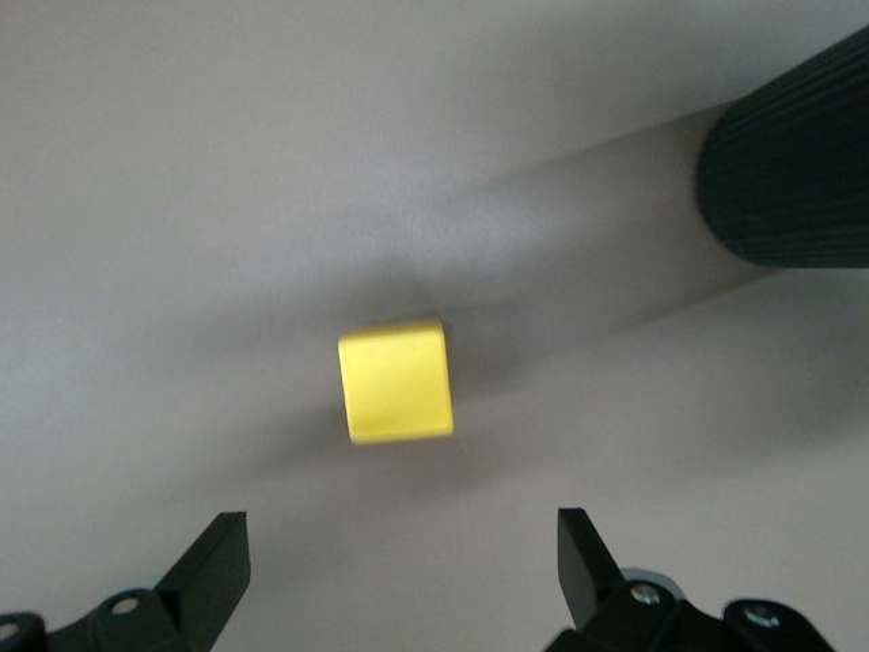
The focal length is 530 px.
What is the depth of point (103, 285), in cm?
28.7
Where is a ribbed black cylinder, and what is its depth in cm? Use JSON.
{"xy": [788, 162], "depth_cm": 21.4}
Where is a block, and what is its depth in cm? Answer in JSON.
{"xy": [395, 381], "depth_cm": 24.5}
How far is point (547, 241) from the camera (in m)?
0.285
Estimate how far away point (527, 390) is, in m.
0.295
